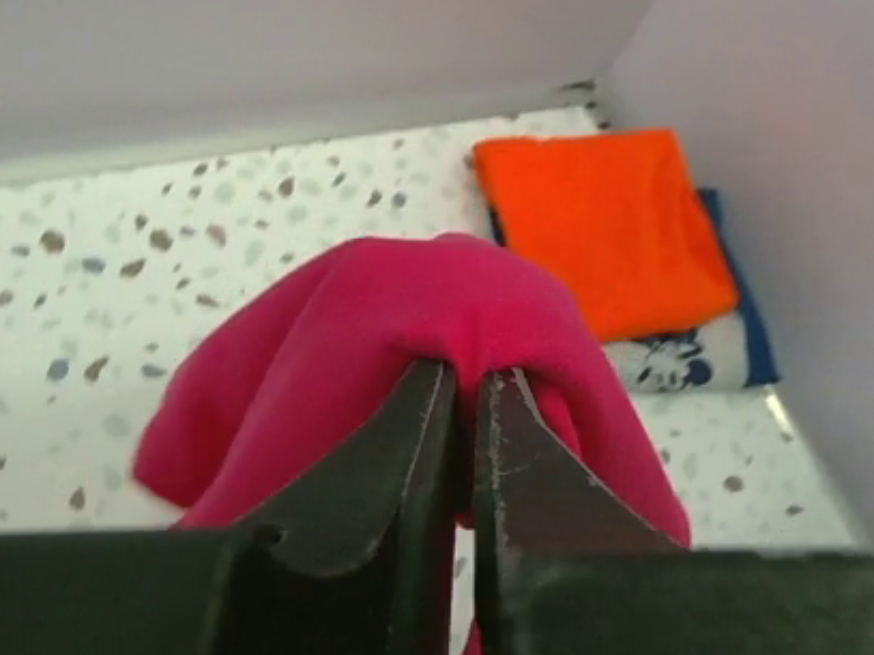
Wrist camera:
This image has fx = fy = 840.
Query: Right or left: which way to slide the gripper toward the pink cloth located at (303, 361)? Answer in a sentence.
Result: I'm going with left.
